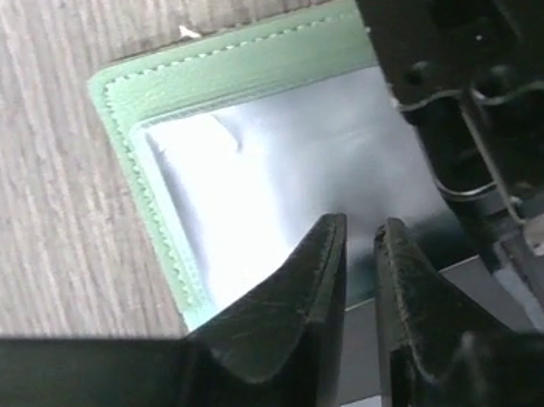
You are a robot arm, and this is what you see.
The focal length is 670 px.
nearer the camera, the point at (154, 198) or the point at (521, 209) = point at (521, 209)
true distance the point at (361, 231) to the point at (295, 48) (m) = 0.045
measured distance the point at (282, 47) to the point at (154, 198) (m) = 0.045
more distant of the point at (34, 285) / the point at (282, 47) = point at (34, 285)
the point at (34, 285) / the point at (0, 308) distance (m) = 0.010
camera depth of the point at (0, 308) (m) = 0.169
